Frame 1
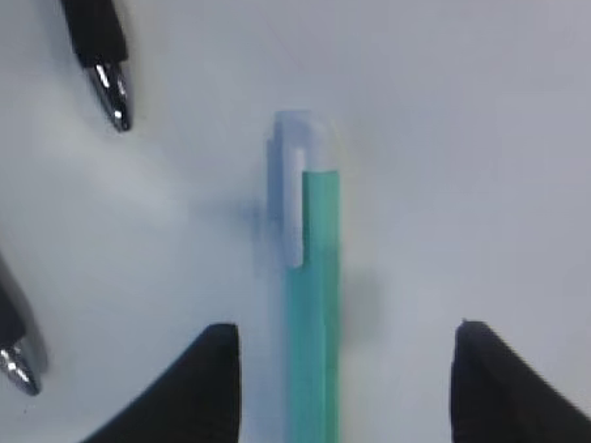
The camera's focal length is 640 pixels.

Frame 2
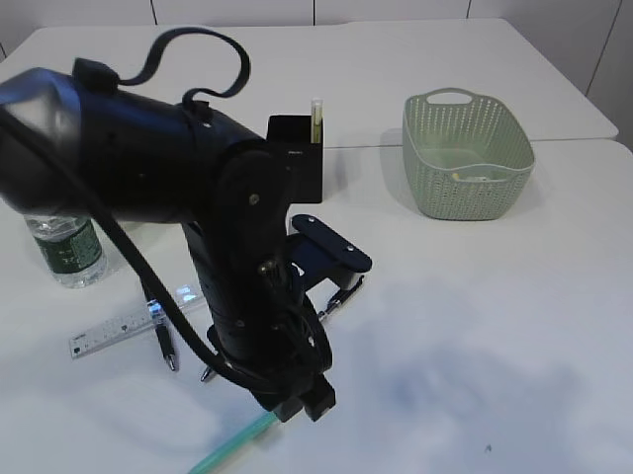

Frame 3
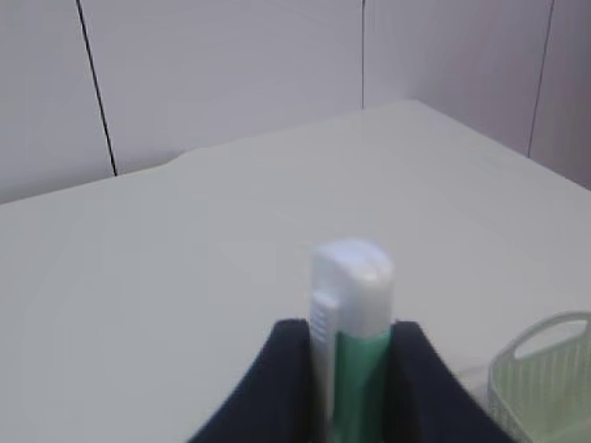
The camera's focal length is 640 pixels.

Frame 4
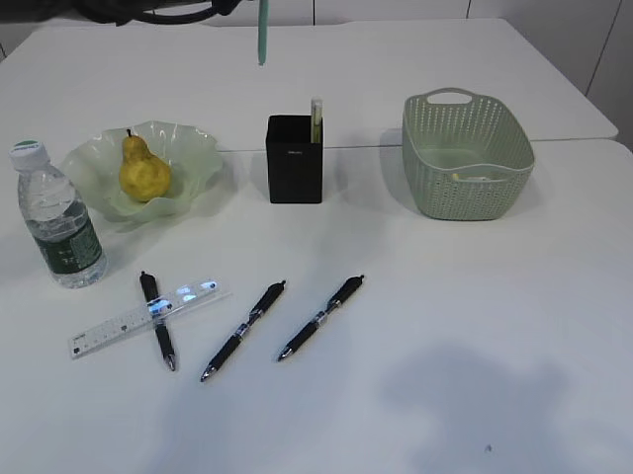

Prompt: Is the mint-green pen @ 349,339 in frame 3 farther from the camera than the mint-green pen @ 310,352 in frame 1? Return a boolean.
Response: false

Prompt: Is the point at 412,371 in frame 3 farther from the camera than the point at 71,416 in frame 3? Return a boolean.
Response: false

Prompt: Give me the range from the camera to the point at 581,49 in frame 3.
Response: about 122.7 cm

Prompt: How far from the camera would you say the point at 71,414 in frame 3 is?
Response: about 53.9 cm

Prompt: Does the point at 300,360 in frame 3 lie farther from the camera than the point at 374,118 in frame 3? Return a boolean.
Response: false

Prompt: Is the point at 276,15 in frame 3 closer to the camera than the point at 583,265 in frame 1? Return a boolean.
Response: false

